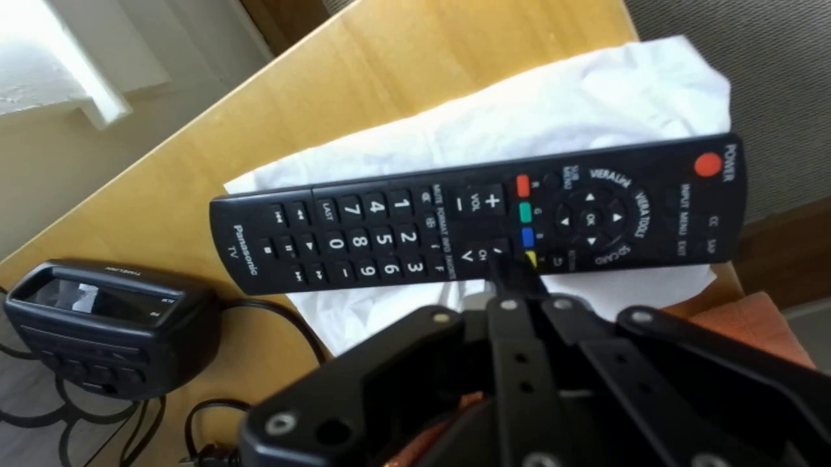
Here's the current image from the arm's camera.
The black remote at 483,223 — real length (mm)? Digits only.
214
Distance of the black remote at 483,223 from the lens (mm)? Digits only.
189
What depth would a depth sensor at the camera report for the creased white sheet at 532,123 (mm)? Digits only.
186
